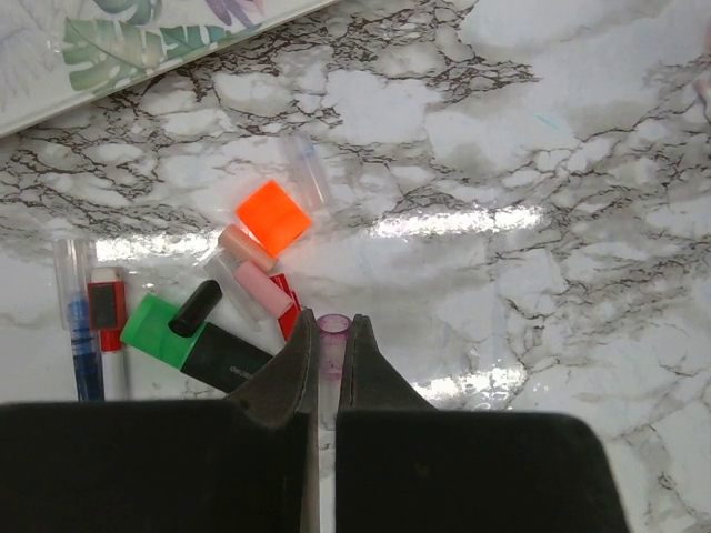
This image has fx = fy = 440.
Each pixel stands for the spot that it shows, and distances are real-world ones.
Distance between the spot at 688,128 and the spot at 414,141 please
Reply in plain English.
Around 0.182 m, point to point.
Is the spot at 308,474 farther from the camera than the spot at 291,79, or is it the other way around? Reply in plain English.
It's the spot at 291,79.
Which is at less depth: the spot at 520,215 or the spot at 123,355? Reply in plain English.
Closer: the spot at 123,355
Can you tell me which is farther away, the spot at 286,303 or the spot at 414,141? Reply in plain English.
The spot at 414,141, it's more distant.
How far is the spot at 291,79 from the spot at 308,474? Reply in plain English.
Estimated: 0.206 m.
